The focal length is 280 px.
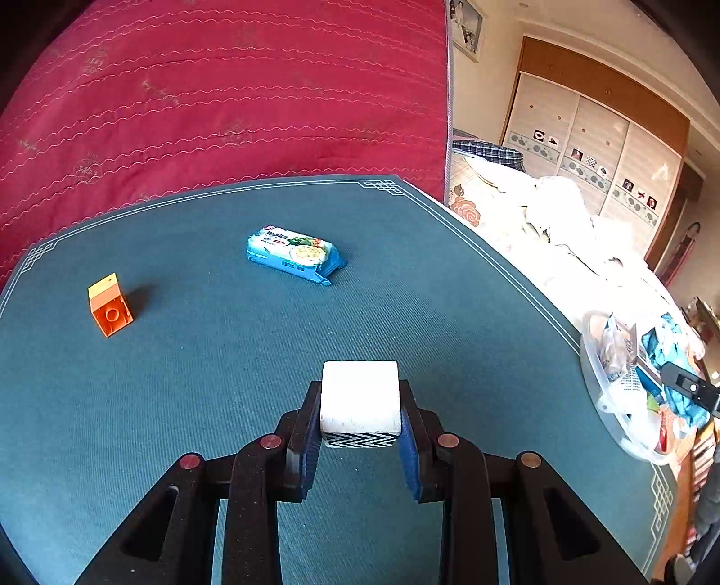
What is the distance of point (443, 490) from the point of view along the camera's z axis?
6.7cm

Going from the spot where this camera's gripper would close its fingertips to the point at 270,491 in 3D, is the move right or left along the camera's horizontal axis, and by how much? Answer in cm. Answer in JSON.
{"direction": "left", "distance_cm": 2.5}

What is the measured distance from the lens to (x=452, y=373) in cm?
20.9

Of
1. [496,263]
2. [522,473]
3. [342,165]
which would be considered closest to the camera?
[522,473]

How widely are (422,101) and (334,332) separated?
0.743 metres

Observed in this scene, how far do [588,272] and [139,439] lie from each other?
1.201 m

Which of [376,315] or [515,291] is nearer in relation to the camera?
[376,315]

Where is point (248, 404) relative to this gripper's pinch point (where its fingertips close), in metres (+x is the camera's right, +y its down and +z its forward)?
(-0.072, 0.020, 0.031)

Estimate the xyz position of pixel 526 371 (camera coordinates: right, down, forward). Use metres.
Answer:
(0.152, 0.050, 0.223)

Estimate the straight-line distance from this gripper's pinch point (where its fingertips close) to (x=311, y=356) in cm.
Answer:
7.6

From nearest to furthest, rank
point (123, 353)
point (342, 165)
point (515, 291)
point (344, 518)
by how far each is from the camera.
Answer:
point (344, 518), point (123, 353), point (515, 291), point (342, 165)

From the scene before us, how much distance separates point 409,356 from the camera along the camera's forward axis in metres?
0.214

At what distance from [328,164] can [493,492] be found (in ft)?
2.085

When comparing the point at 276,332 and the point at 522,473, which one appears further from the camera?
the point at 276,332

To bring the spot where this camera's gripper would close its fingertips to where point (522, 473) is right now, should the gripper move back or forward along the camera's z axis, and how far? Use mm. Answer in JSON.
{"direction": "back", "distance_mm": 70}

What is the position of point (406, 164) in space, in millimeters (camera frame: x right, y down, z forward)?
(120, -415, 661)

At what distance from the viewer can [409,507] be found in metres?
0.133

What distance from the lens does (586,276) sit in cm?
76.9

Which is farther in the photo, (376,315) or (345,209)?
(345,209)

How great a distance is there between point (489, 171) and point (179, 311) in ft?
3.833

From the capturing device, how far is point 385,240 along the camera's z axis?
12.93 inches

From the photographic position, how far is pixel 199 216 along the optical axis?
0.305 m

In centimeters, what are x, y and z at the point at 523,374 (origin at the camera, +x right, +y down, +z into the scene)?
(14.7, 5.1, 22.0)

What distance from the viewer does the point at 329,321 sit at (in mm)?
223

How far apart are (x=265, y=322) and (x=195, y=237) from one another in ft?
0.538

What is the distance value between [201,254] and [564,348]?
41.2cm

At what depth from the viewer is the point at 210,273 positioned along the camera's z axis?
0.775ft
